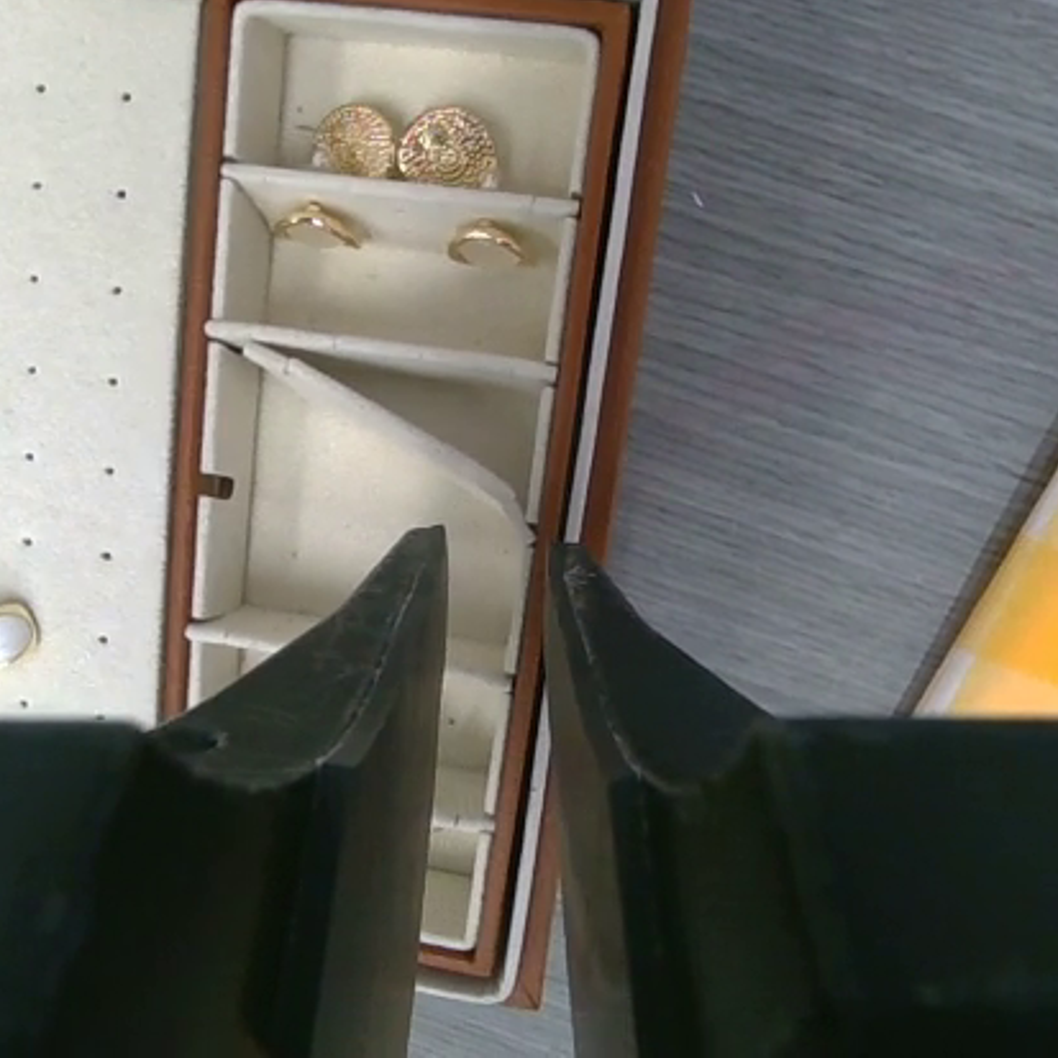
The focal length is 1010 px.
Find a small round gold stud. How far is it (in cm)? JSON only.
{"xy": [449, 149], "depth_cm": 15.5}
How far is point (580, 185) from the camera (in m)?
0.143
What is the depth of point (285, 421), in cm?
17.4
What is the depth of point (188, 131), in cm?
14.9
